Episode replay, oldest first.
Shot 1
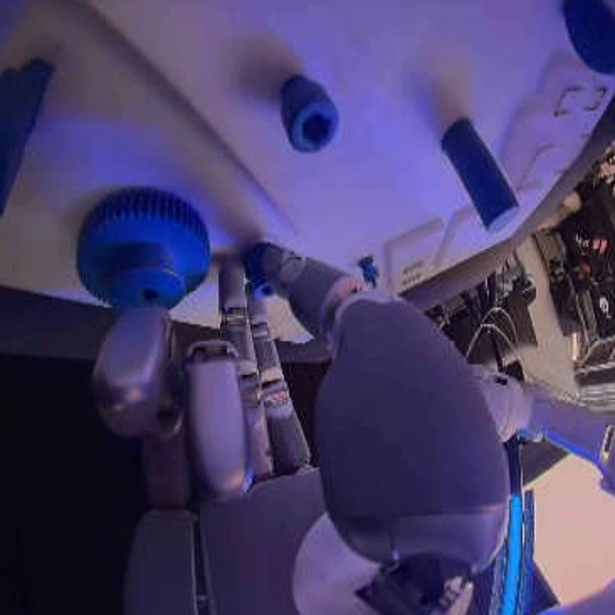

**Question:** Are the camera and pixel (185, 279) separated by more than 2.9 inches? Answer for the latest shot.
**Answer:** Yes.

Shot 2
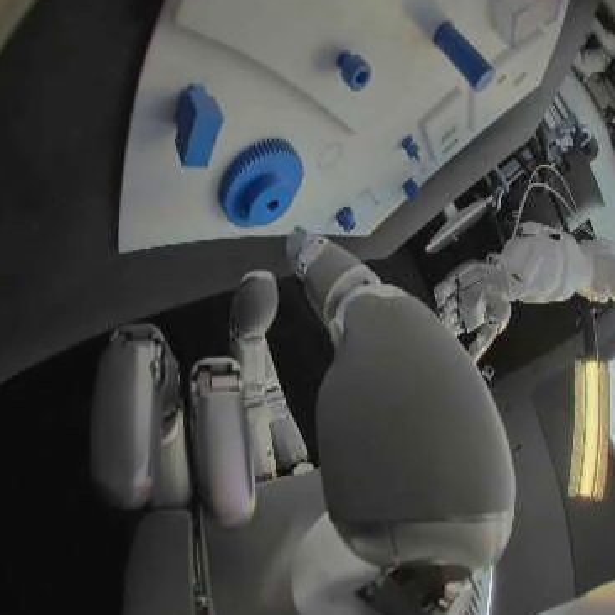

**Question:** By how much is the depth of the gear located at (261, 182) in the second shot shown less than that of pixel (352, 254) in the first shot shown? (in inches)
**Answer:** 1.8 inches.

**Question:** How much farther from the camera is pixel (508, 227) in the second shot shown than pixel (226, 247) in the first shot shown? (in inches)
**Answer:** 58.3 inches.

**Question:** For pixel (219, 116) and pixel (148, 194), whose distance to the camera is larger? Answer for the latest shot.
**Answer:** Pixel (148, 194).

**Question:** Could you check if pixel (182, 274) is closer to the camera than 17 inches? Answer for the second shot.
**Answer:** Yes.

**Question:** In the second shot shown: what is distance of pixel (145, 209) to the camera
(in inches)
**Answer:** 4.4 inches.

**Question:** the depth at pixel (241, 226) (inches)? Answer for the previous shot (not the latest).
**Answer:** 4.3 inches.

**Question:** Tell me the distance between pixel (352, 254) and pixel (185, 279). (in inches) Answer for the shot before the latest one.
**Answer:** 4.8 inches.

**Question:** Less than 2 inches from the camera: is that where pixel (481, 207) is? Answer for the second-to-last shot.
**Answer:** No.

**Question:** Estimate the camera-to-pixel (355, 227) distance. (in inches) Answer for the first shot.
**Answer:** 5.6 inches.

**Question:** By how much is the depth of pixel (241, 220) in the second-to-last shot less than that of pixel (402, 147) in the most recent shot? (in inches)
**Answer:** 4.4 inches.

